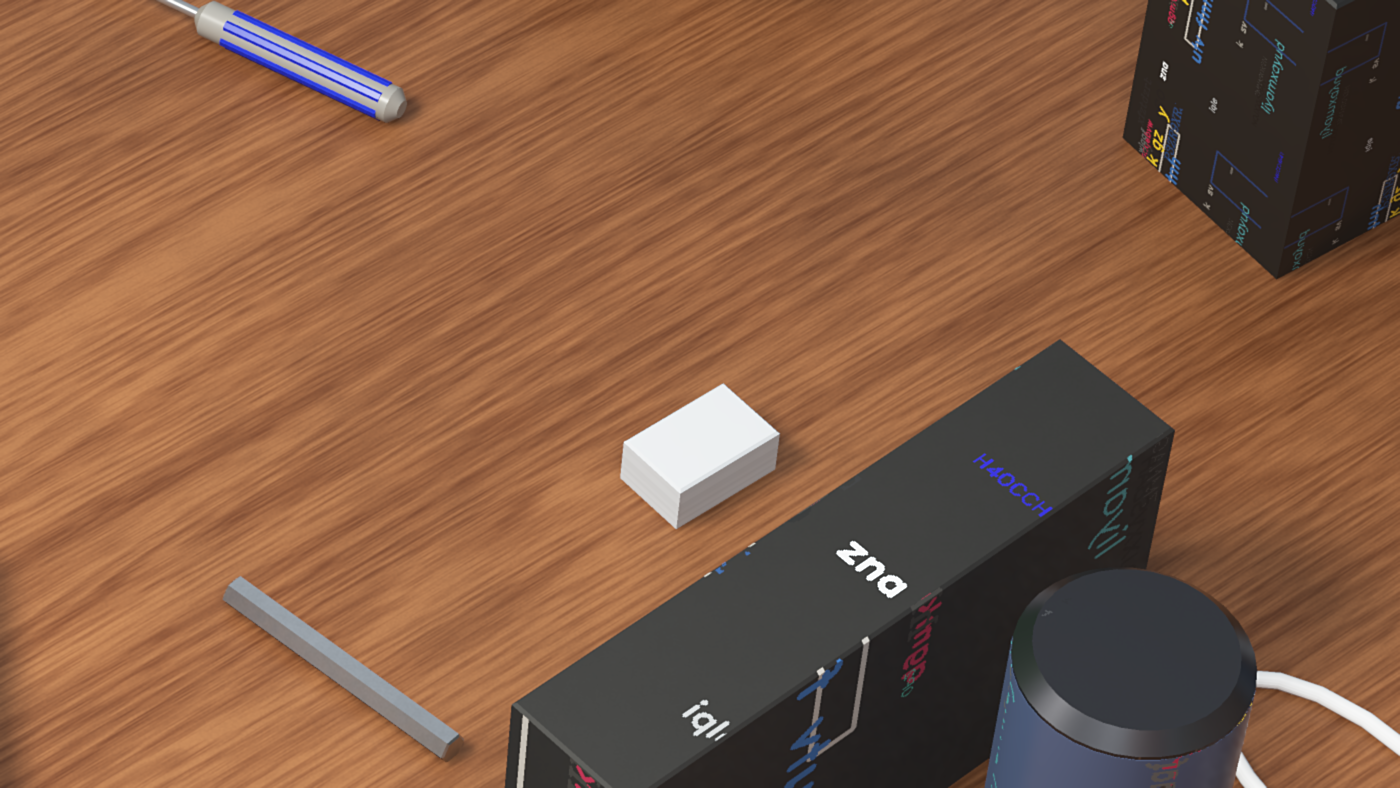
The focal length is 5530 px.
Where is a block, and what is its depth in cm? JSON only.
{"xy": [699, 456], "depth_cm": 136.9}
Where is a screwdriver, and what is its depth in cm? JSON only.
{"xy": [296, 60], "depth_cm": 146.1}
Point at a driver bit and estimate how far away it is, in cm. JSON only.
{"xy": [343, 669], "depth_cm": 132.4}
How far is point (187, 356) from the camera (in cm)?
139.9
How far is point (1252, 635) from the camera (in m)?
1.36
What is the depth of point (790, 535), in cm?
126.0
